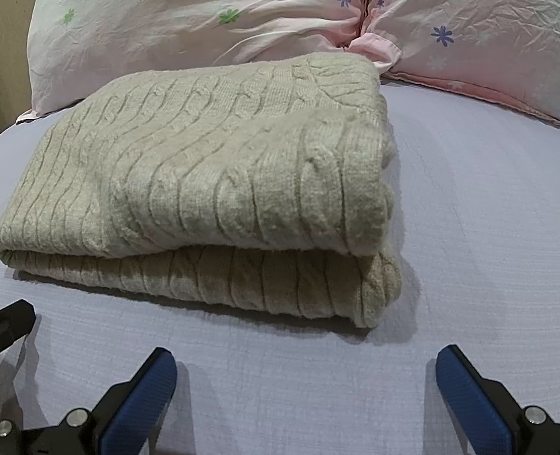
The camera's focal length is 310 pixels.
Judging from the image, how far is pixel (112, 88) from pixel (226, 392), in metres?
0.231
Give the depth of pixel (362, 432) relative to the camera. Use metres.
0.101
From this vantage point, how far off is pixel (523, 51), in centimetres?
26.3
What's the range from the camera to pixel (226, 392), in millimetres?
117
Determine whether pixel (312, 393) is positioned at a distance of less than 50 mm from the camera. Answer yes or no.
no
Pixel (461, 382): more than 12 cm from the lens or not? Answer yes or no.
no
